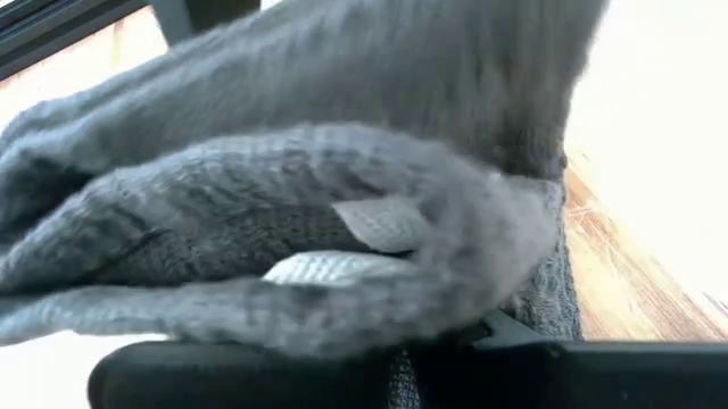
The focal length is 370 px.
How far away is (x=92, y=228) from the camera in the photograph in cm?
7.4

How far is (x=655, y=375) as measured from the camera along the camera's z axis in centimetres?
3.5

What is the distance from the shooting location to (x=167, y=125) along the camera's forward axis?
79mm

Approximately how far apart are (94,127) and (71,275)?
0.032m

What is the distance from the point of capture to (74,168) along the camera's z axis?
3.11 inches

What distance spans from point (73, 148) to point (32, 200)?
0.015m

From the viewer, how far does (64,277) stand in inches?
3.01

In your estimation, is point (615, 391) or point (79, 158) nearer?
point (615, 391)

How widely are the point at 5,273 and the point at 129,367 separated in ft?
0.215

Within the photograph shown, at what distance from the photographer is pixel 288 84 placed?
77 millimetres

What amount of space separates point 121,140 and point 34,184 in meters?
0.021

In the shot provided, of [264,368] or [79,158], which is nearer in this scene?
[264,368]

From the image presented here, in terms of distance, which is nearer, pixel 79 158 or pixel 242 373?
pixel 242 373

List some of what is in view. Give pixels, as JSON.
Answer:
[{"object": "white label tag", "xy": [377, 222]}]

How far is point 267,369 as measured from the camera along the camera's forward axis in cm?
3.5

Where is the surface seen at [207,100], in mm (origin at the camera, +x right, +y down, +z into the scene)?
(-34, -23, 78)

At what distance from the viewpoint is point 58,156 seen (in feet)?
0.256

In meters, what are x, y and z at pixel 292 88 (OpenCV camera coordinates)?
(-0.016, -0.025, 0.078)
